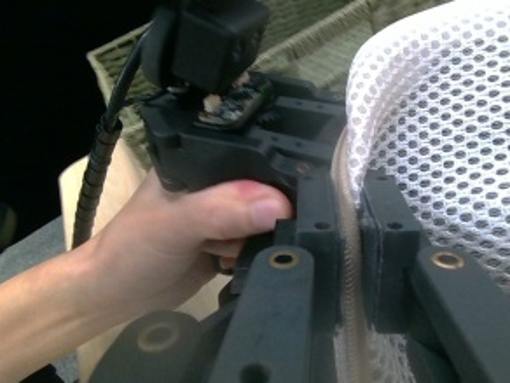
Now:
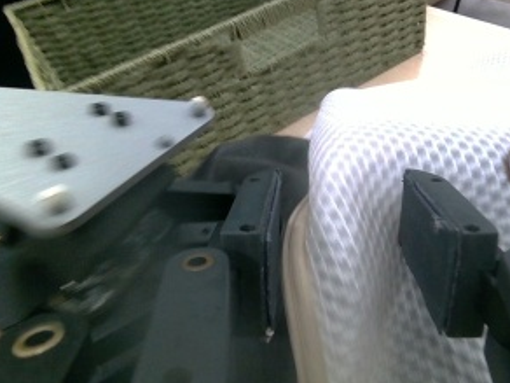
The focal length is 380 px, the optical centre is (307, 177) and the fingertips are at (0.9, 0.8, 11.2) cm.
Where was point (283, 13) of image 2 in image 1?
[338, 29]
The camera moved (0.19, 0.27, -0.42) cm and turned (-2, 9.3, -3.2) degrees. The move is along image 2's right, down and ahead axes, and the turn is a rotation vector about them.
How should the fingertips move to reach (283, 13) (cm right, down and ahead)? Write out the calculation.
In image 1: (338, 29)
Lens distortion: small
Without the rotation = (338, 29) rotated by (2, -9.3, 3.2) degrees = (285, 14)
Shift in x = 285 − 283 = 2 px, too small to triangulate
Depth ≈ 31.8 cm
Right of the camera = (x − centre x) × depth ÷ focal length = (283 − 307) × 31.8 ÷ 380 = -2.0 cm
Down from the camera = (y − centre y) × depth ÷ focal length = (13 − 177) × 31.8 ÷ 380 = -13.7 cm
From the fingertips = (right, down, depth) − fingertips = (-2.0, -13.7, 31.8) − (0.9, 0.8, 11.2) = (-2.9, -14.5, 20.6) cm
Would closing now pinch that exact spot? no
